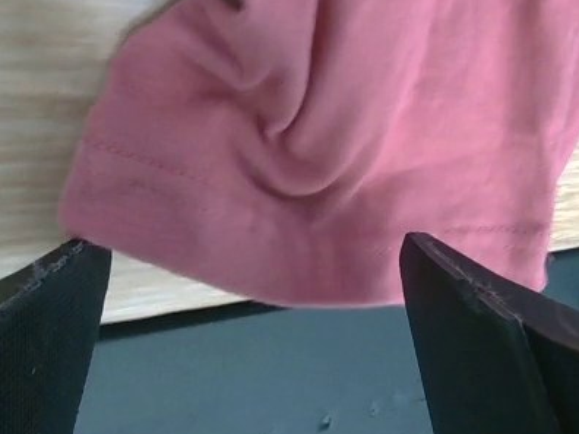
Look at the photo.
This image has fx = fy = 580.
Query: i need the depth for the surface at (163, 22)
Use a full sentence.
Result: The distance between the camera and the surface at (163, 22) comes out to 12.9 cm.
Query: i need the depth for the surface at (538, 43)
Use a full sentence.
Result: The distance between the camera and the surface at (538, 43) comes out to 17.2 cm.
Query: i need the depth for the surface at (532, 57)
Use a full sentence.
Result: The distance between the camera and the surface at (532, 57) comes out to 17.5 cm.
